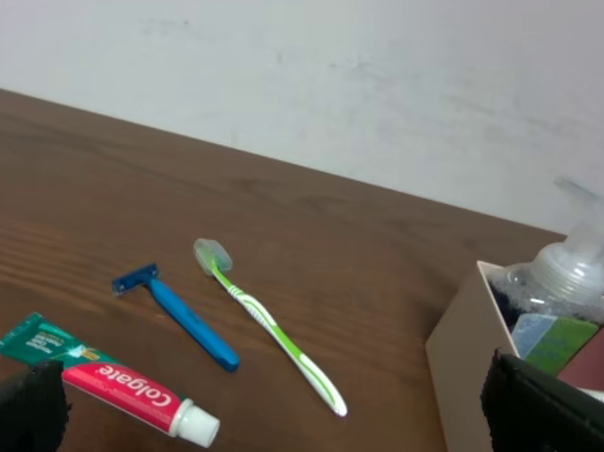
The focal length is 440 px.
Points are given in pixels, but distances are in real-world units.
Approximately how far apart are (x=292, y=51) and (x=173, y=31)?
0.153 m

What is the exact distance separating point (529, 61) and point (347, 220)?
294 millimetres

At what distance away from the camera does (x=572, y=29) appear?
53.3 centimetres

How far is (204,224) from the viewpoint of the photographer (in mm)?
442

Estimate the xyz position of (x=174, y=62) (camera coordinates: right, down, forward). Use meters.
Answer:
(-0.167, -0.215, 0.563)

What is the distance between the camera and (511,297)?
0.301 meters

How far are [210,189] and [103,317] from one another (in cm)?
22.9

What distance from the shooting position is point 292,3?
20.67 inches

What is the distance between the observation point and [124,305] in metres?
0.322

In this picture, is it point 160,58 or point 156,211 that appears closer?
point 156,211

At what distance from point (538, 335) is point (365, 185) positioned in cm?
36.5

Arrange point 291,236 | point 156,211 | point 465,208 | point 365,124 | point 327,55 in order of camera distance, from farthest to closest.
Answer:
point 465,208, point 365,124, point 327,55, point 291,236, point 156,211

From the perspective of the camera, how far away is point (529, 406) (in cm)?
8.3

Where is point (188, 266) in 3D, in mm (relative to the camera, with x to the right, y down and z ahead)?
(-100, 36, 381)

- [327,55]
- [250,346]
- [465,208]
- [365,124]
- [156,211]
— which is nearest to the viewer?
[250,346]

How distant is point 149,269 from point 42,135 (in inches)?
11.25

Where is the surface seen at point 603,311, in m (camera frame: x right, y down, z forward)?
(0.194, 0.055, 0.297)

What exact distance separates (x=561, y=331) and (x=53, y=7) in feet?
2.107

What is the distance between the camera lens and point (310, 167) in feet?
2.078

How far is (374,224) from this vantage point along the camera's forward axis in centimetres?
54.3

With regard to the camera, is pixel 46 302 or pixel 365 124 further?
pixel 365 124

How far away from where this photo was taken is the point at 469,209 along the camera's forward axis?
0.659 metres

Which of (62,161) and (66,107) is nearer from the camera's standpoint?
(62,161)
